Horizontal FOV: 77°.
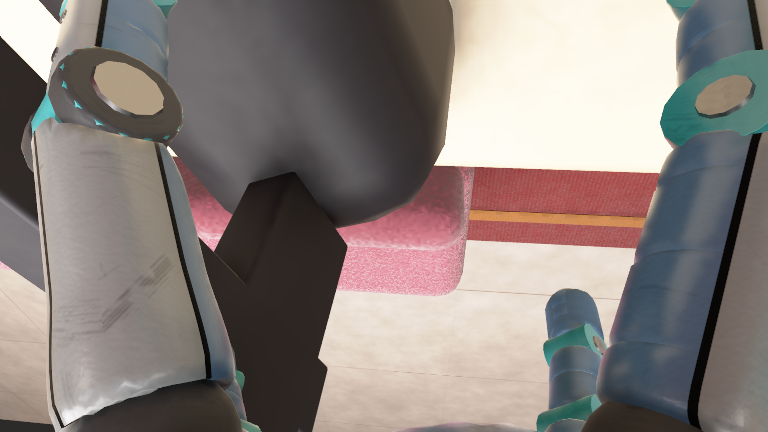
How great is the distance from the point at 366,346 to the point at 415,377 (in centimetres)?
35.2

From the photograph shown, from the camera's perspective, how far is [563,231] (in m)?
1.593

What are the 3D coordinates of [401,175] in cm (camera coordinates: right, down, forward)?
(0.9, -2.2, 25.8)

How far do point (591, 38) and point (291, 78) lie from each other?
250mm

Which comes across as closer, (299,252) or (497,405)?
(299,252)

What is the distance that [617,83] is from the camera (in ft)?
1.234

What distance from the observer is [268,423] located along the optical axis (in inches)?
7.47

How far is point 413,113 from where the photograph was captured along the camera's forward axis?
24.5cm

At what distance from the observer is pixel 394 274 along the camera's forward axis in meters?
1.069

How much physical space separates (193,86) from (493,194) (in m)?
1.367

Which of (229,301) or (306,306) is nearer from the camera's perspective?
(229,301)

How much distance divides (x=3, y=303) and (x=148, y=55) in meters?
2.955

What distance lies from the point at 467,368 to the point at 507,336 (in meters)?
0.338

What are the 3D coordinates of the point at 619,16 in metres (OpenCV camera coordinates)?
(0.166, -0.141, 0.341)

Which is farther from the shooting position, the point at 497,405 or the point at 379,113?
the point at 497,405

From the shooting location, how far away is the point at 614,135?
40.9cm

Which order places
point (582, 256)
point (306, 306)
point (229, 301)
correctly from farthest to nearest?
point (582, 256) → point (306, 306) → point (229, 301)

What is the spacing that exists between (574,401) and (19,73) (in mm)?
165

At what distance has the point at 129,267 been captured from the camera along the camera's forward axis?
4.9 centimetres

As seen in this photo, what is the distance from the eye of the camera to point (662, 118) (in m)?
0.062

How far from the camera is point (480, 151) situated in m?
0.435

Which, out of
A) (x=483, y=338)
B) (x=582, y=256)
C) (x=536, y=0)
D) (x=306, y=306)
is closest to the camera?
(x=306, y=306)

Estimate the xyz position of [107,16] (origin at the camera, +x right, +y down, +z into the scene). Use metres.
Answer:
(-0.038, -0.028, 0.067)
